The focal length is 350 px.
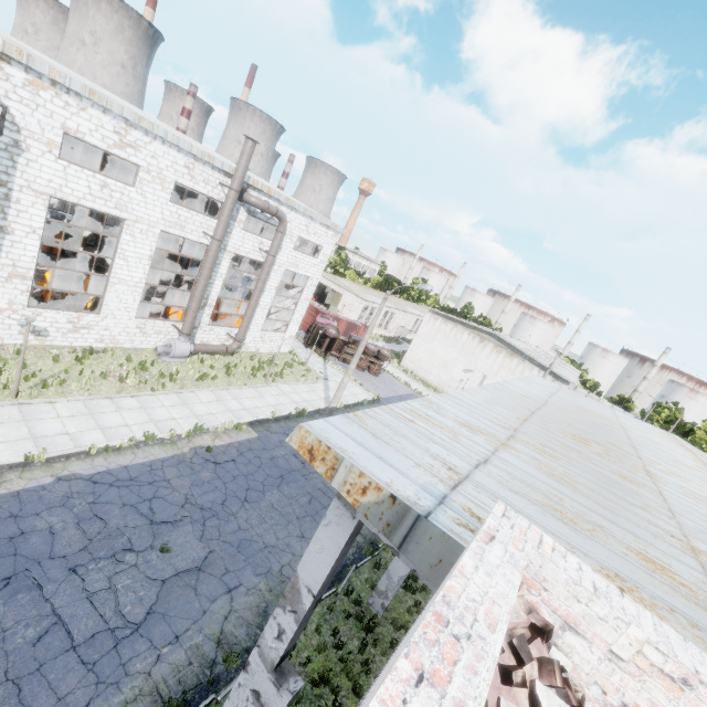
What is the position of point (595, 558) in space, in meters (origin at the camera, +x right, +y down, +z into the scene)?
(2.41, 2.04, 3.51)

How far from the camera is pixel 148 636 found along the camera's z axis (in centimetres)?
854

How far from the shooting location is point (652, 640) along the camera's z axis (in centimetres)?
201

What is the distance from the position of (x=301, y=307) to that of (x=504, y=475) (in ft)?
84.8

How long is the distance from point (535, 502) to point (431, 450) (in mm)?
1329

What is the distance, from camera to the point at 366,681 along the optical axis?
9.37 m

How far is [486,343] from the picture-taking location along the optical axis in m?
38.3

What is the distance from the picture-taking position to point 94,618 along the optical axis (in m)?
8.38

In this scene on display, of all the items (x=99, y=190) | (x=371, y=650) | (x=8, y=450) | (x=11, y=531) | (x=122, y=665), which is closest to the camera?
(x=122, y=665)

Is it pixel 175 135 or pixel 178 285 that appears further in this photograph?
pixel 178 285

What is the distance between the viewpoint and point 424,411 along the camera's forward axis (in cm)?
607

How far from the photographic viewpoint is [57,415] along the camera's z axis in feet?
44.1

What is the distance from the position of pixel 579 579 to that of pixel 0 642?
439 inches

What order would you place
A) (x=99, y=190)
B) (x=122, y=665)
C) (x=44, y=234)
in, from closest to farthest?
(x=122, y=665), (x=99, y=190), (x=44, y=234)

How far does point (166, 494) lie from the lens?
12.4m

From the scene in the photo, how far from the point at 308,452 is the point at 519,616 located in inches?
90.6

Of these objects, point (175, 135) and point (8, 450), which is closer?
point (8, 450)

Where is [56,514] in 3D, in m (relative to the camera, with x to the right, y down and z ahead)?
(-8.53, 4.63, 10.17)

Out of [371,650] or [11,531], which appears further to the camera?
[371,650]

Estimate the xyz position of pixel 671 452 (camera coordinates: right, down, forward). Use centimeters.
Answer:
(1072, 334, 1193)

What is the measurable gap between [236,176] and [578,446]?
19165 mm

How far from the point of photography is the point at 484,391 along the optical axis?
32.5 feet

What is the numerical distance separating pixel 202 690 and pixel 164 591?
259 cm
